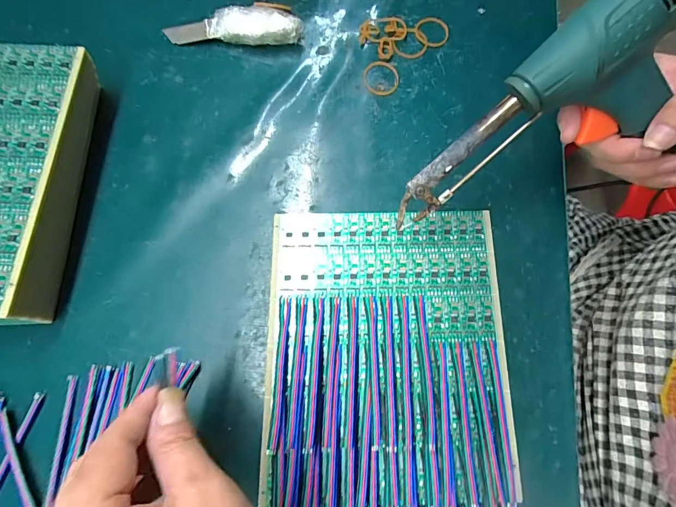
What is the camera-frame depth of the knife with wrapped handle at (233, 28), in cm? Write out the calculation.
Opposite edges: (162, 30), (303, 30)
True size parallel to the image plane ≈ 12.2 cm
Size in pixels = 303 - 162 = 141 px
Focal length ≈ 400 px
Distance = focal length * true size / size in pixels = 400 * 12.2 / 141 = 34.6 cm
